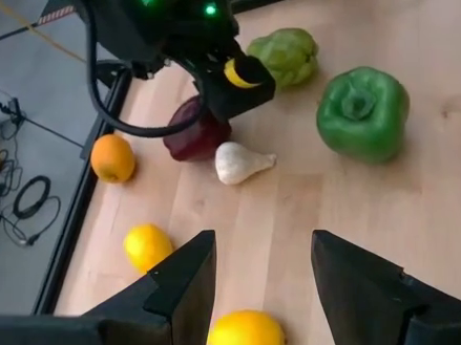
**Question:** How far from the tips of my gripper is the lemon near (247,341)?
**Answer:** 204 millimetres

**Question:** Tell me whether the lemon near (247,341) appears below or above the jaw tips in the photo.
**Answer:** below

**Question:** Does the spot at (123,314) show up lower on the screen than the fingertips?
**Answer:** yes

